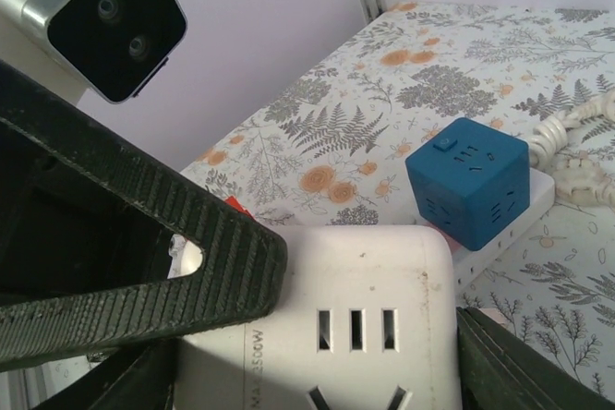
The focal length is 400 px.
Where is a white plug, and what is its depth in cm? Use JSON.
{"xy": [351, 349], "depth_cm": 7.6}
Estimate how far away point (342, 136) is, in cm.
47.8
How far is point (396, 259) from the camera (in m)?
0.080
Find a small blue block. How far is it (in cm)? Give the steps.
Location: (468, 169)
Endpoints: (426, 219), (516, 139)
Size in the image = sqrt((516 - 426)^2 + (219 - 139)^2) = 120 px
Physical size: about 8.3 cm
Depth = focal length * physical size / size in the image = 400 * 8.3 / 120 = 27.7 cm
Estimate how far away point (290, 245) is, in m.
0.082
